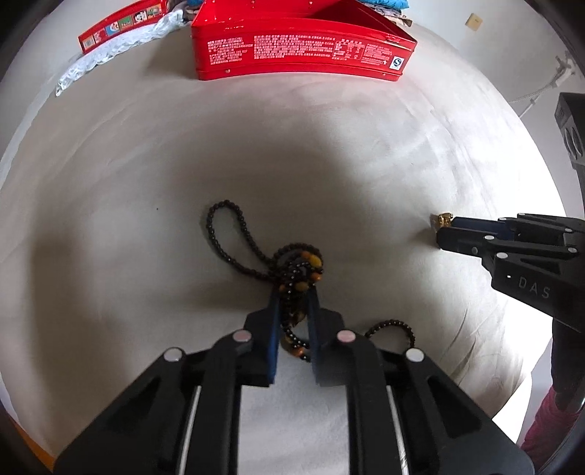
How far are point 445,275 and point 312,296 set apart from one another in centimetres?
11.0

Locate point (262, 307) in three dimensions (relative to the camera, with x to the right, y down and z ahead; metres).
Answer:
(-0.018, 0.038, 0.123)

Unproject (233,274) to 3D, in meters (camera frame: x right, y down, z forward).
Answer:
(-0.035, 0.020, 0.126)

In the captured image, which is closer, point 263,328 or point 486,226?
point 263,328

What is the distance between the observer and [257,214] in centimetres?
13.8

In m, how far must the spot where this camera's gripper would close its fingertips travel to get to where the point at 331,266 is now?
0.03

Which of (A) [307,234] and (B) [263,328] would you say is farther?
(A) [307,234]

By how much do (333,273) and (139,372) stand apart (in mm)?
143

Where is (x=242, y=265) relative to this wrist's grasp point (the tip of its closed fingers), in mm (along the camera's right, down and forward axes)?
(-30, -20, -2)

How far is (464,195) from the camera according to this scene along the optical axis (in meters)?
0.17

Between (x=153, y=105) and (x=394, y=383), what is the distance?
0.28 meters

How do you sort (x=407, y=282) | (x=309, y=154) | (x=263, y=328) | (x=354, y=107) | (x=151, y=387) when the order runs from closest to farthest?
(x=151, y=387) < (x=263, y=328) < (x=407, y=282) < (x=309, y=154) < (x=354, y=107)

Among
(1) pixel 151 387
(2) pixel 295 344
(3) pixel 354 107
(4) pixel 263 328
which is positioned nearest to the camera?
(1) pixel 151 387

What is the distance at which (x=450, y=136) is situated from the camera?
19.3 cm

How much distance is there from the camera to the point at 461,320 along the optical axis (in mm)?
131

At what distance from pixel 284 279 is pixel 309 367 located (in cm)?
5.4

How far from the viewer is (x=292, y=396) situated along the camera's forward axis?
108 mm

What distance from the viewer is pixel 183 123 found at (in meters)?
0.16

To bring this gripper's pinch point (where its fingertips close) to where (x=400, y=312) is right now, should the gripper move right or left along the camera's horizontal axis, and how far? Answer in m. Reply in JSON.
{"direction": "right", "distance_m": 0.069}

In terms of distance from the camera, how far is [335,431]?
0.10 metres

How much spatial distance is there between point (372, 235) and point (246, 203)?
0.08 metres

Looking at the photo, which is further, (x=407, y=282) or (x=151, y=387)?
(x=407, y=282)

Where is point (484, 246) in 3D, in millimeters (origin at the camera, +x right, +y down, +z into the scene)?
(117, 4, 101)

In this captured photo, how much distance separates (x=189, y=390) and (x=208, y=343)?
0.06 metres

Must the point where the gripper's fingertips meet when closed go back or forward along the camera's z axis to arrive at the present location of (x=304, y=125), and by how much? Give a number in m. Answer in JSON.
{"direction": "forward", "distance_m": 0.035}

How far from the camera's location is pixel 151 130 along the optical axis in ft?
0.50

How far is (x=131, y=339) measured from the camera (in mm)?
105
